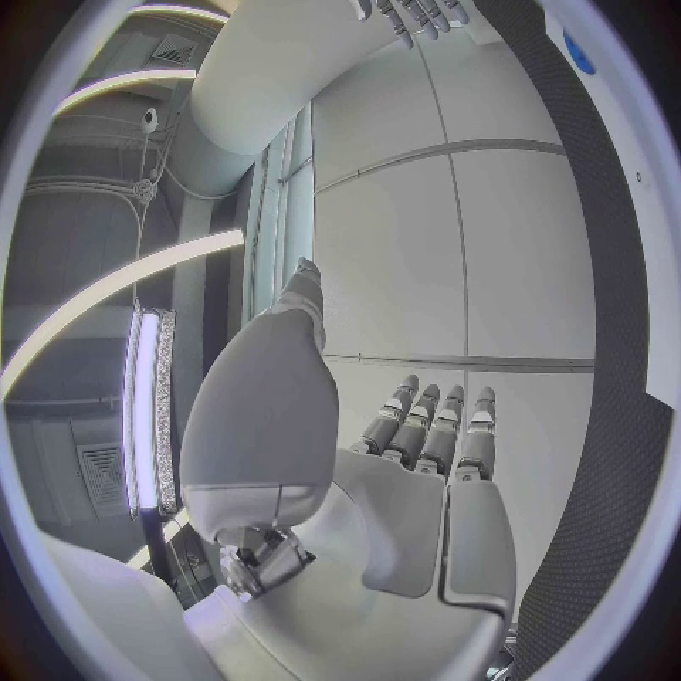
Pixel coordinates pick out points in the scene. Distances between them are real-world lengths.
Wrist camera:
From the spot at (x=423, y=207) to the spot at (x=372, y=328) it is 0.582 metres.
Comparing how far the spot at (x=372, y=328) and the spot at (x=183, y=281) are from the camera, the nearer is the spot at (x=372, y=328).
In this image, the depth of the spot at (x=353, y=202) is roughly 1.055 metres.
